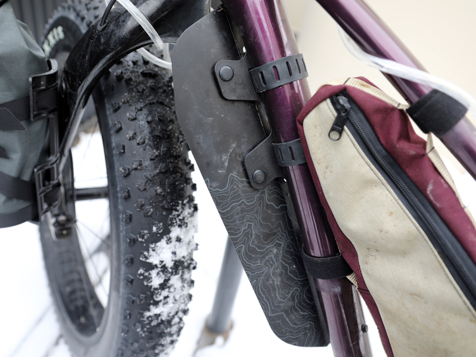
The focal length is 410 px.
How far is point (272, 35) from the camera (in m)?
0.402
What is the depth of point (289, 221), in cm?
46.3
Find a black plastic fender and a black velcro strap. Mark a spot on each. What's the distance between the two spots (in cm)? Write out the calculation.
Black plastic fender: at (232, 188), depth ≈ 43.5 cm
Black velcro strap: at (436, 112), depth ≈ 34.6 cm
Difference across the image ≈ 18.4 cm
Depth difference = 43.5 − 34.6 = 8.9 cm
Total distance = √(difference across the image² + depth difference²) = √(18.4² + 8.9²) = 20.4 cm
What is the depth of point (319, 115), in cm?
37.8
